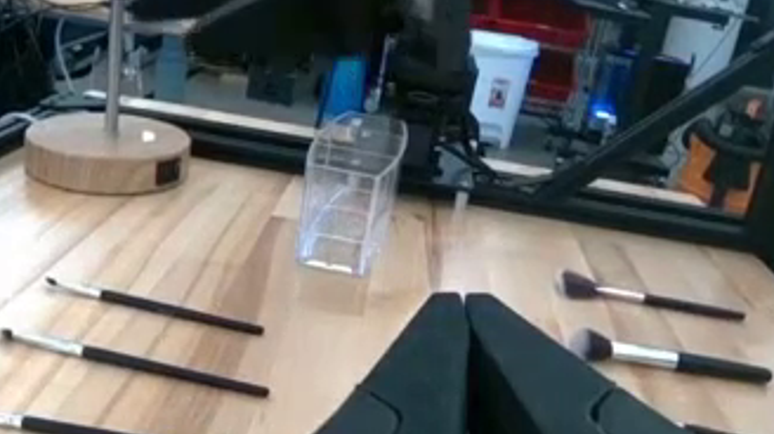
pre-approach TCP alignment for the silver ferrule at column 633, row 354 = right by 14.8 cm; down by 21.6 cm
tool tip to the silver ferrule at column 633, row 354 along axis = 34.9 cm
